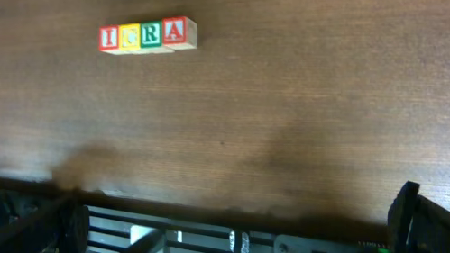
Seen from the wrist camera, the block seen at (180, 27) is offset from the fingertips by 4.9 centimetres to the left.
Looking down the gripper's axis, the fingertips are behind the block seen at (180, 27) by 26.2 centimetres.
